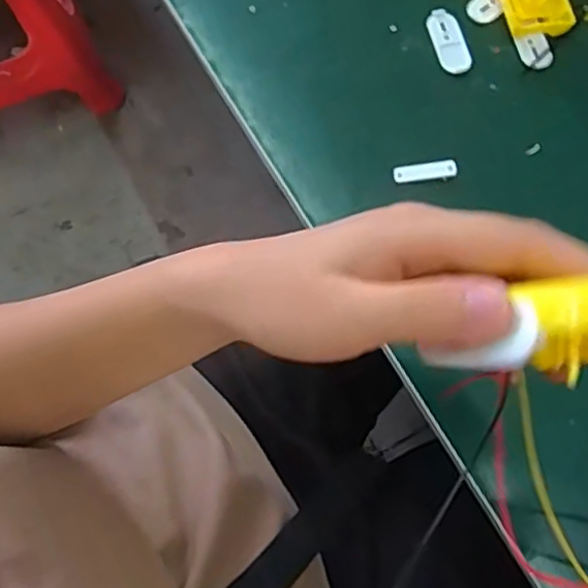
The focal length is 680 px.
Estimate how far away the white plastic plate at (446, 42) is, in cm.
45.8
